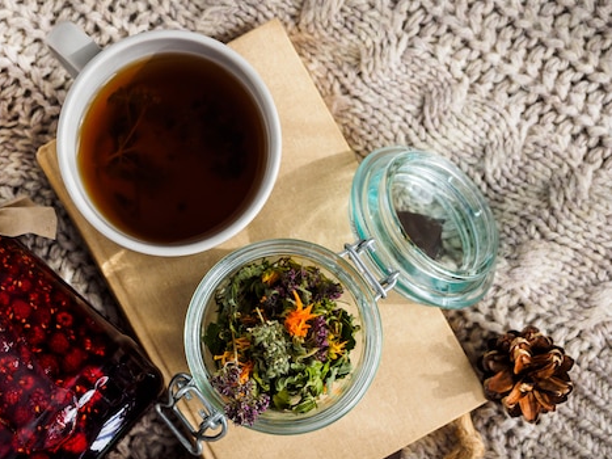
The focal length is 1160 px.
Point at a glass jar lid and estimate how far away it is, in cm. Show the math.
Pixel: (425, 226)
Endpoints: (370, 154), (480, 298)
Size in the image = sqrt((480 - 370)**2 + (298 - 154)**2) = 181 px
Physical size ~ 8.6 cm
Depth = focal length * physical size / size in the image = 1160 * 8.6 / 181 = 55.1 cm
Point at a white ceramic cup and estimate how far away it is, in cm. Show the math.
Pixel: (114, 62)
Endpoints: (51, 33), (258, 211)
Size in the image = sqrt((258 - 51)**2 + (211 - 33)**2) = 273 px
Physical size ~ 11.7 cm
Depth = focal length * physical size / size in the image = 1160 * 11.7 / 273 = 49.7 cm
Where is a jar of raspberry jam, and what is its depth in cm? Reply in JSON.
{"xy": [22, 377], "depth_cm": 49.6}
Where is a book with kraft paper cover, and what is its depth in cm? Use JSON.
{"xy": [325, 222], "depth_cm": 55.4}
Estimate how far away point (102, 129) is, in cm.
52.0
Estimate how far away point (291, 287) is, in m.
0.495
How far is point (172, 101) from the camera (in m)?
0.521
